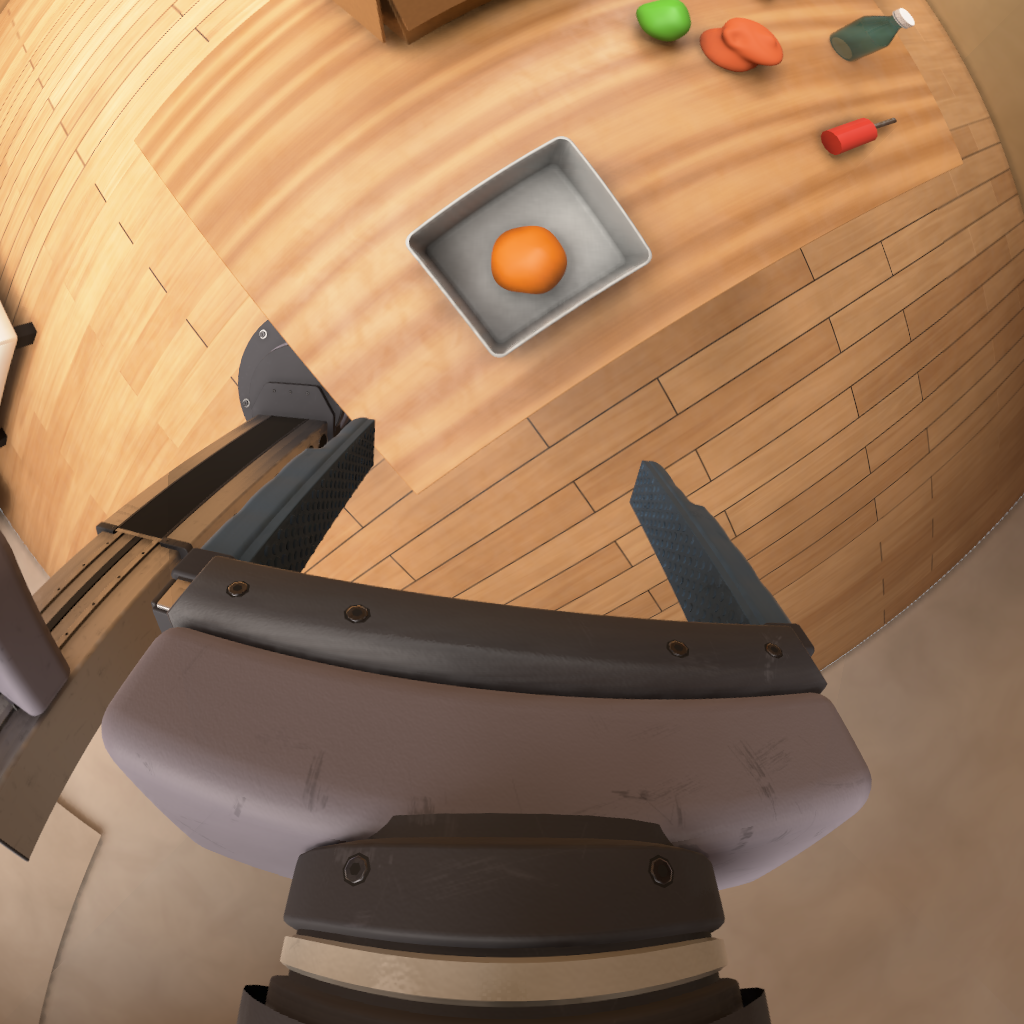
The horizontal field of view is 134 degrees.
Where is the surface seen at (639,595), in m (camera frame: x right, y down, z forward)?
(0.456, 0.299, 1.505)

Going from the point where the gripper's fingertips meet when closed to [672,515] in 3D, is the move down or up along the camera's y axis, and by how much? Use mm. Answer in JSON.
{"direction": "down", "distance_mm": 26}

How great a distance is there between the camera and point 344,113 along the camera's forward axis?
0.285 m

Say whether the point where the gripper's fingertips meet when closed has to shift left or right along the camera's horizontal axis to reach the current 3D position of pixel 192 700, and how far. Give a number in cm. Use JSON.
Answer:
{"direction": "left", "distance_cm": 4.3}

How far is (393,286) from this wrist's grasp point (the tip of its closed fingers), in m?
0.286

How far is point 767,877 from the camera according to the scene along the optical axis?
1.202 metres

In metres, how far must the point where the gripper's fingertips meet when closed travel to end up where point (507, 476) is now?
1.079

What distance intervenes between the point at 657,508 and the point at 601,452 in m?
1.102

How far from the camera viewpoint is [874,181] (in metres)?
0.291

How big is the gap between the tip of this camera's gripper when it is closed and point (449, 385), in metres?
0.254

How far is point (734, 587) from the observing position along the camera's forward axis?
118 millimetres

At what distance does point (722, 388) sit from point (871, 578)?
50.73 inches

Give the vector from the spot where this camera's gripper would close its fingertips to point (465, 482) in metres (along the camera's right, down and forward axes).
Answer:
(-0.135, -0.063, 1.083)

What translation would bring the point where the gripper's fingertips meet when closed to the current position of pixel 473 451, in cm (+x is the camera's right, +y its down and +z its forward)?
(-3.9, -4.0, 25.8)

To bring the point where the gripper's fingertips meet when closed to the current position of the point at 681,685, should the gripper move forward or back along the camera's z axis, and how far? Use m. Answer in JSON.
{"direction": "back", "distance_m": 0.140}

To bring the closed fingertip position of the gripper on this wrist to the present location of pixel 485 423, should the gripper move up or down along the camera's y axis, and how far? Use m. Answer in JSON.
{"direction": "up", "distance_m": 0.068}

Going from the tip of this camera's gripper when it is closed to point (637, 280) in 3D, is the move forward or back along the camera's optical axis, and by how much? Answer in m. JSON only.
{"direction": "forward", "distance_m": 0.173}

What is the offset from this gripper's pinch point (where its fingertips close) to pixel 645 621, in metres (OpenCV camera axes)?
(0.029, 0.046, -0.125)

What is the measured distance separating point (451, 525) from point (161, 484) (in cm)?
86.7

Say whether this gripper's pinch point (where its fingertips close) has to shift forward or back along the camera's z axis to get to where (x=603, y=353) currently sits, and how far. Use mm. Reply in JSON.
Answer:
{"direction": "forward", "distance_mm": 209}
